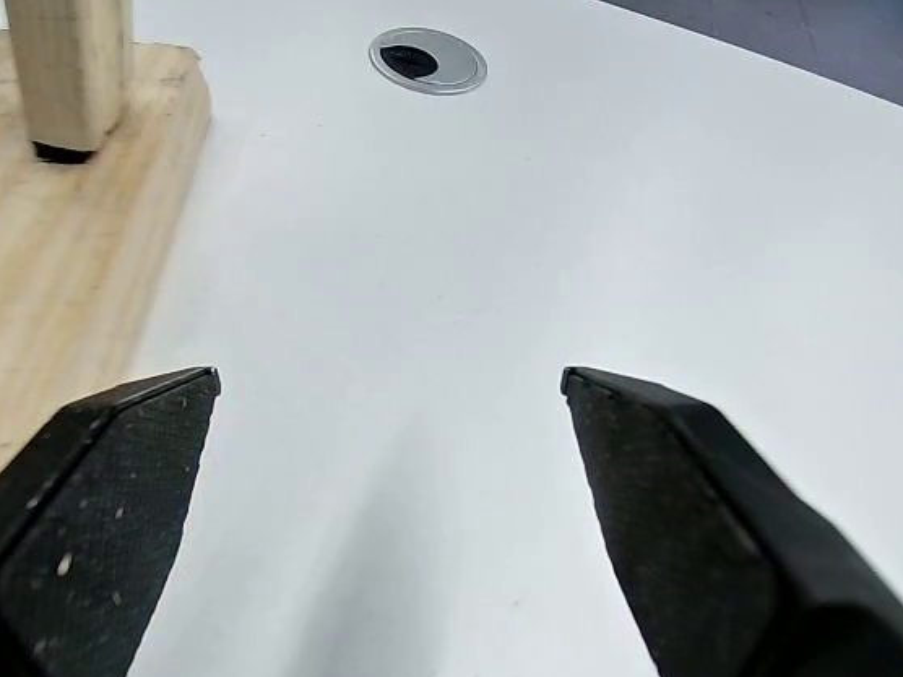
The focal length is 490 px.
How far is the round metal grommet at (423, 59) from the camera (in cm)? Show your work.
Actual span ≈ 6.2 cm
Endpoints: (370, 46), (487, 76)
Apparent span = √((487 − 370)² + (76 − 46)²) = 121 px
Depth = focal length × actual span / apparent span = 490 × 6.2 / 121 = 25.1 cm
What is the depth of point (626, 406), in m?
0.077
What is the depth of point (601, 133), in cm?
23.8
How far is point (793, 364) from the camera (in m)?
0.177
